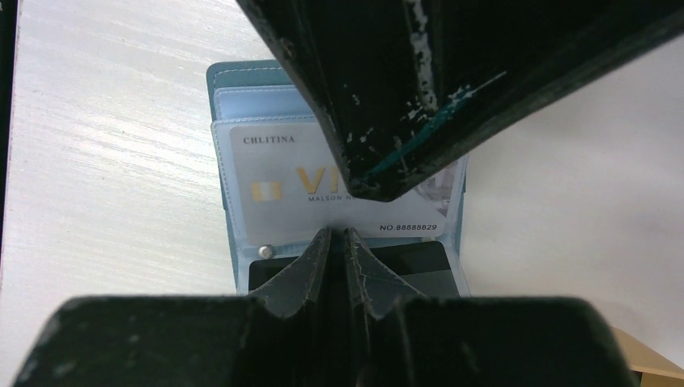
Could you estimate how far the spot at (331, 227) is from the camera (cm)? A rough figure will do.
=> 15 cm or so.
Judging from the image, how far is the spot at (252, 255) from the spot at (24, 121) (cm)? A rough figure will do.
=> 10 cm
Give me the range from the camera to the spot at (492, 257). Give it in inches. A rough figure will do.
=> It's roughly 7 in from the lens.
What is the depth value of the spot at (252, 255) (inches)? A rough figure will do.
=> It's about 6 in away.
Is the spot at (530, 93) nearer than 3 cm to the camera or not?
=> No.
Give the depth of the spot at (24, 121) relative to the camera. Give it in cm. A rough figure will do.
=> I'd estimate 13 cm.
